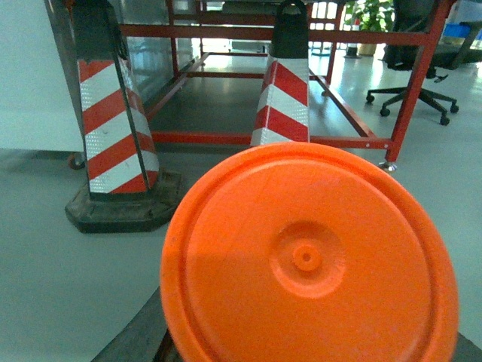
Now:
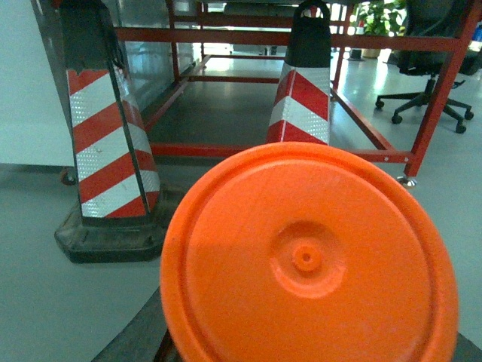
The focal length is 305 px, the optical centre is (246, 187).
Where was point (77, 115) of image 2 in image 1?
[87, 100]
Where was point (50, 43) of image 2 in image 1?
[61, 38]
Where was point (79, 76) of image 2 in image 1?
[88, 66]
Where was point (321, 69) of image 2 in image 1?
[300, 59]
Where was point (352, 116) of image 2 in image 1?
[341, 108]
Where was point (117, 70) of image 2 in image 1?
[121, 61]
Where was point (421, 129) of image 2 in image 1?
[399, 117]
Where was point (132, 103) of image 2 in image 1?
[134, 91]
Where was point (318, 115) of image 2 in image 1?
[298, 101]
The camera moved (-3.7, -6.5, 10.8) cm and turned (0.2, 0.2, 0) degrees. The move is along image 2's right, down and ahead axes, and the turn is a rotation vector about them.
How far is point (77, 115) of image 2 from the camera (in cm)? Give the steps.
In image 1: (87, 100)
Lens distortion: small
With the camera's turn undone = (87, 100) rotated by (-0.2, -0.2, 0) degrees = (86, 101)
Disparity in y = 101 - 115 = -14 px
Pixels from centre = 101 - 187 = -86 px
Depth = (focal length * move down - pixels from centre * move ahead) / disparity = (305 * (-6.5) - (-86) * 10.8) / (-14) = (-1982.5 - (-928.8)) / (-14) = -1053.7 / (-14) = 75.3 cm
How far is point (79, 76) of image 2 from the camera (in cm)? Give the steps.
In image 1: (88, 66)
Lens distortion: small
With the camera's turn undone = (88, 66) rotated by (-0.2, -0.2, 0) degrees = (87, 67)
Disparity in y = 67 - 76 = -9 px, too small to triangulate
Depth: about 71.4 cm
